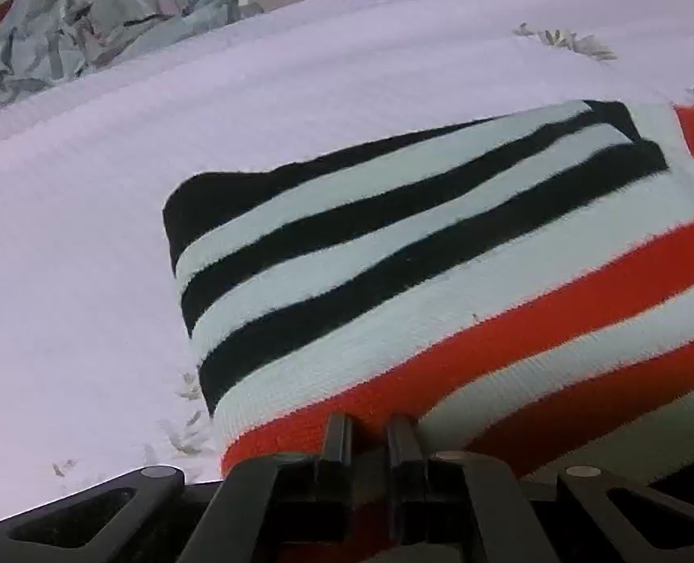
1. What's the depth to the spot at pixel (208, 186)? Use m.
0.243 m
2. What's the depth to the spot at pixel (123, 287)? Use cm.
25.3 cm
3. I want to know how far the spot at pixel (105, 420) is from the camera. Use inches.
8.3 in
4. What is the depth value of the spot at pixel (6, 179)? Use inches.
13.2 in
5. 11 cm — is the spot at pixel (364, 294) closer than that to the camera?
nope
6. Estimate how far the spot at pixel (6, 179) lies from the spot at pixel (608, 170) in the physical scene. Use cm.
34.0 cm
